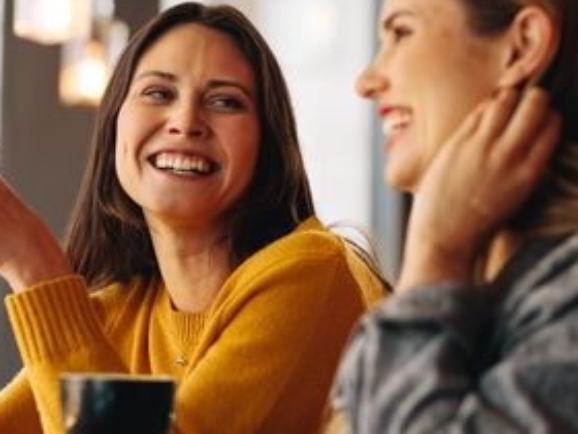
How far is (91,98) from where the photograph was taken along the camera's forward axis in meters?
4.77

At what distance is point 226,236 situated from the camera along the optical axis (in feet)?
7.08

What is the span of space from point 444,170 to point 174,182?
31.5 inches

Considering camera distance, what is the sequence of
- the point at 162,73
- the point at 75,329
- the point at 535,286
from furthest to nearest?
1. the point at 162,73
2. the point at 75,329
3. the point at 535,286

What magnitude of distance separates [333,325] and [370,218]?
3.22m

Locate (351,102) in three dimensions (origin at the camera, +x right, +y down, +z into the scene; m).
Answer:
(0.19, -0.35, 5.14)

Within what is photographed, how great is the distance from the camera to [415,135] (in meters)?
1.42

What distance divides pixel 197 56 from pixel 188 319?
0.33m

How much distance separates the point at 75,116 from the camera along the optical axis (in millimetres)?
4789

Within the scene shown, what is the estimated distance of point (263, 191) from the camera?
2.15 metres

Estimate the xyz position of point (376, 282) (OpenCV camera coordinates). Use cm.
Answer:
(11, 8, 211)

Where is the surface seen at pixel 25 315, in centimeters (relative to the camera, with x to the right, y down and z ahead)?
(-28, 10, 177)

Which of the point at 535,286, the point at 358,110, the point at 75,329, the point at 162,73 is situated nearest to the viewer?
the point at 535,286

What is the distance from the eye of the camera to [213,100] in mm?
2117

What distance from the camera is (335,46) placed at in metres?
5.17

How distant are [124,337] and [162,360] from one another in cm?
10

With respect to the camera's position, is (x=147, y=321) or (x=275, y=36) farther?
(x=275, y=36)

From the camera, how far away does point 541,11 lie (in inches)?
54.5

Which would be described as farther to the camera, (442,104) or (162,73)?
(162,73)

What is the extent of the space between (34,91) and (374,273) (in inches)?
112

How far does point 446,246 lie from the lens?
1.31 meters

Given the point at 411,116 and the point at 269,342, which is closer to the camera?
the point at 411,116

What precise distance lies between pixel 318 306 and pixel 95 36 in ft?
9.67
